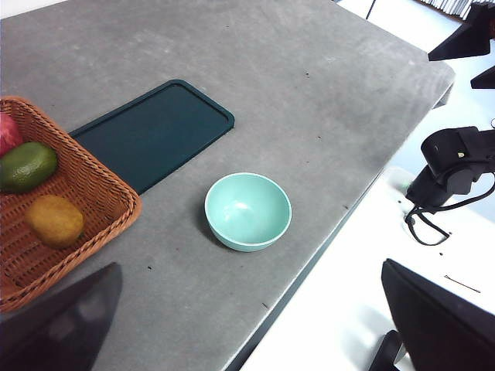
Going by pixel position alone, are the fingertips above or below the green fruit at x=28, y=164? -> Below
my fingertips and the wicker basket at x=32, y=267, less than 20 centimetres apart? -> No
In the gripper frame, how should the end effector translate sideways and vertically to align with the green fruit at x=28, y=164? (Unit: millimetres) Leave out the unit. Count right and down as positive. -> [-292, 63]
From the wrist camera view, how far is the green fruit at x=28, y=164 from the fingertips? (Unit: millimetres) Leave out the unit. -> 447
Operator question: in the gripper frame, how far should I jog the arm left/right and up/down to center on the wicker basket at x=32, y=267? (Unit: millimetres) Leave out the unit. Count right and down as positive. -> [-269, 171]
